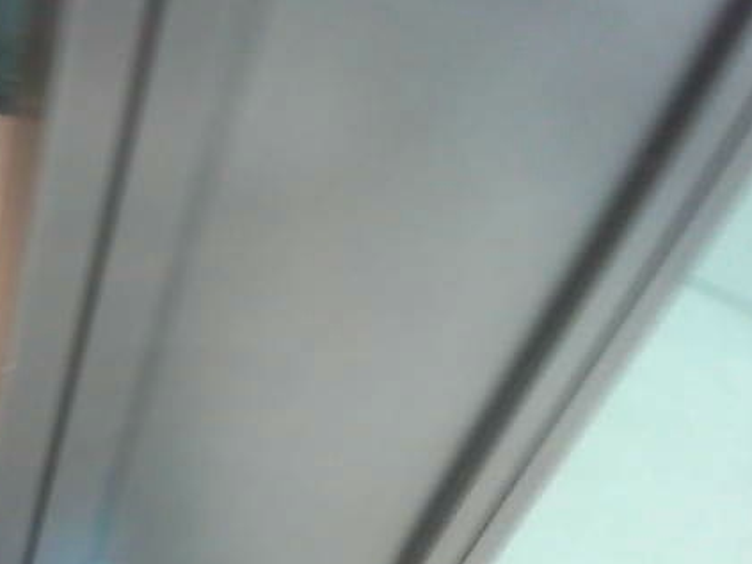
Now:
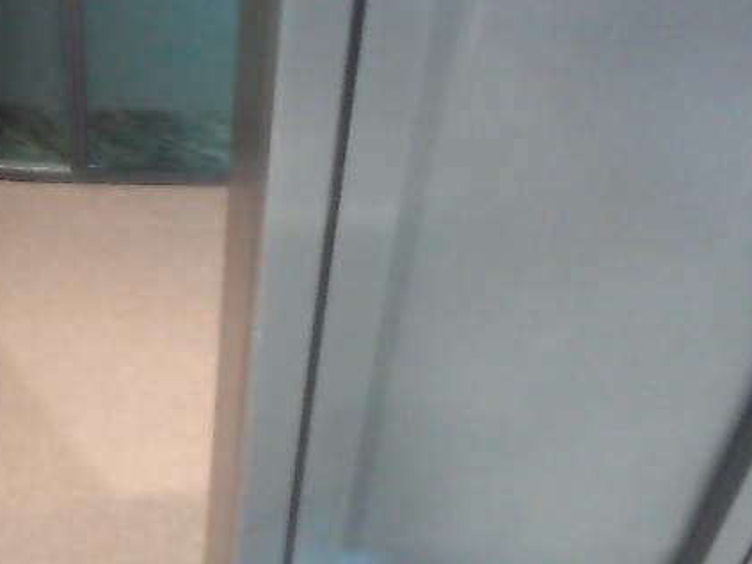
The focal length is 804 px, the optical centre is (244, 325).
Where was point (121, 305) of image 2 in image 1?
out of view
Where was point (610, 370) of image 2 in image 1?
[345, 421]
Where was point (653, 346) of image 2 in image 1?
[383, 402]
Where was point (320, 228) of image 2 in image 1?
[86, 278]
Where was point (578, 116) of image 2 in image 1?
[341, 201]
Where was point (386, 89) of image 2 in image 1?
[164, 157]
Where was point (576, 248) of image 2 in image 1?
[328, 315]
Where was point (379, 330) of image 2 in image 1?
[137, 374]
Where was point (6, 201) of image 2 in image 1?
out of view
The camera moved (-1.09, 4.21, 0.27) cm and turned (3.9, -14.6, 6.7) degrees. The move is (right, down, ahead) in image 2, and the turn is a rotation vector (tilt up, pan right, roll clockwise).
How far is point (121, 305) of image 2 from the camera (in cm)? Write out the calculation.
Same point in image 1: out of view, so can't triangulate
Estimated depth ≈ 216.5 cm
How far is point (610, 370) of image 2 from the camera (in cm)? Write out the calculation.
Same point in image 1: (345, 421)
Lens distortion: small
Corrected for the turn = (345, 421) rotated by (-3.9, 14.6, -6.7) degrees = (582, 460)
Shift in y = 460 − 370 = 90 px
Pixels from centre = 460 − 325 = 135 px
Depth = (focal length × move down − pixels from centre × move ahead) / shift = (804 × 4.21 − 135 × 0.27) / 90 = (3384.84 − 36.45) / 90 = 3348.39 / 90 = 37.2 cm
